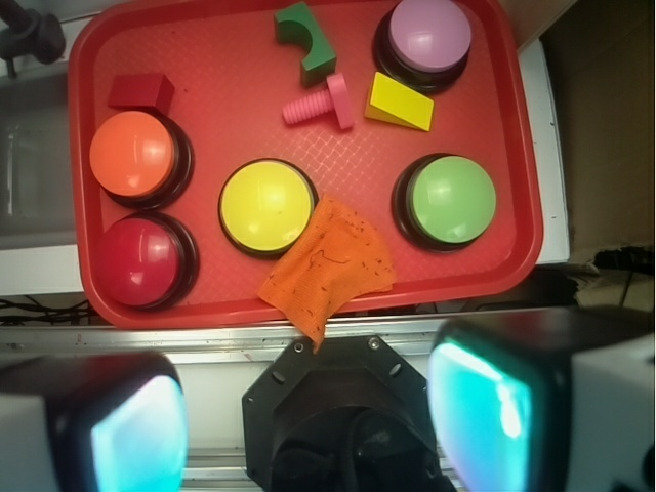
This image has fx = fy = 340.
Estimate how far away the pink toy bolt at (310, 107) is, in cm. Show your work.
True size ≈ 5.7 cm
Opposite edges: (283, 114), (348, 99)
Size in pixels = √((348 - 283)² + (114 - 99)²) = 67 px
Depth = focal length · true size / size in pixels = 340 · 5.7 / 67 = 28.9 cm
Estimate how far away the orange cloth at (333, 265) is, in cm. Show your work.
True size ≈ 10.4 cm
Opposite edges: (284, 315), (372, 226)
Size in pixels = √((372 - 284)² + (315 - 226)²) = 125 px
Depth = focal length · true size / size in pixels = 340 · 10.4 / 125 = 28.3 cm
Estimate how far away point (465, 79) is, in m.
0.312
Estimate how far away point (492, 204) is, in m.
0.274
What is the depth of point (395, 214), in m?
0.300
